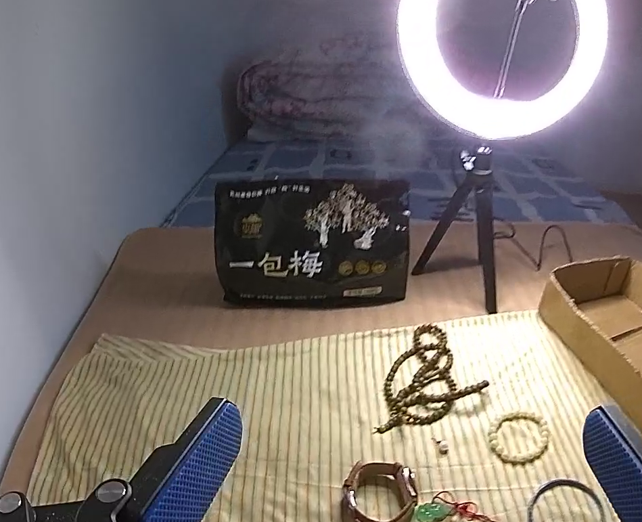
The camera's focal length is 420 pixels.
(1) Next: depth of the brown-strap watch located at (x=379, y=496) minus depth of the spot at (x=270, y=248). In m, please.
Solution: -0.200 meters.
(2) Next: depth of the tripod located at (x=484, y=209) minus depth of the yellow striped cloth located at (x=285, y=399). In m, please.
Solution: 0.080 meters.
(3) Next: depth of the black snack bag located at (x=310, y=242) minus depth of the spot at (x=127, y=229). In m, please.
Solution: -0.181 meters.
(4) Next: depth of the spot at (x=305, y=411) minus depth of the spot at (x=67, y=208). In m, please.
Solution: -0.122 meters.
